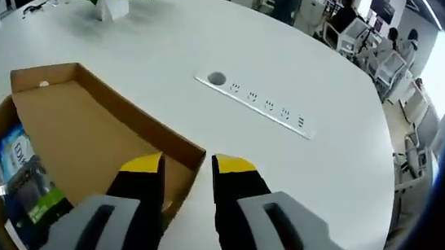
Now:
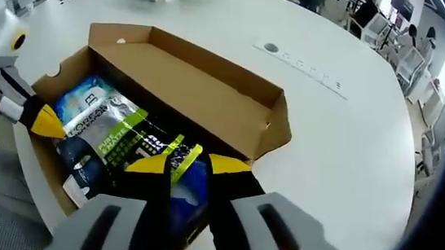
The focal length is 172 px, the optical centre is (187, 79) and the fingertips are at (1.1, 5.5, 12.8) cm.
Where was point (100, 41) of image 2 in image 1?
[22, 88]
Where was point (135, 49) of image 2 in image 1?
[57, 93]
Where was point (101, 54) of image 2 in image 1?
[17, 108]
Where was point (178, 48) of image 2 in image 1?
[96, 91]
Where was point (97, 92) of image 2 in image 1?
[22, 142]
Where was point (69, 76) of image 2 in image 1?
[2, 122]
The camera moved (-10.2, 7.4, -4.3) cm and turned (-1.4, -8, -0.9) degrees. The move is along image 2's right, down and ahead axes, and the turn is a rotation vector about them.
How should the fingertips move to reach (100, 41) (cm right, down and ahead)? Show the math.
Same point in image 1: (22, 88)
Lens distortion: too large to triangulate
Estimated depth ≈ 27.8 cm
Right of the camera ≈ -15.6 cm
Down from the camera ≈ -6.9 cm
Offset = (right, down, depth) − fingertips = (-15.6, -6.9, 27.8) − (1.1, 5.5, 12.8) = (-16.7, -12.4, 15.0) cm
Between the fingers? no
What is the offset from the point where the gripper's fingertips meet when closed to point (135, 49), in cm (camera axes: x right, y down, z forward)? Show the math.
Same point in image 1: (57, 93)
Lens distortion: too large to triangulate
Estimated depth ≈ 31.0 cm
Right of the camera ≈ -9.7 cm
Down from the camera ≈ -5.8 cm
Offset = (right, down, depth) − fingertips = (-9.7, -5.8, 31.0) − (1.1, 5.5, 12.8) = (-10.8, -11.3, 18.2) cm
Between the fingers? no
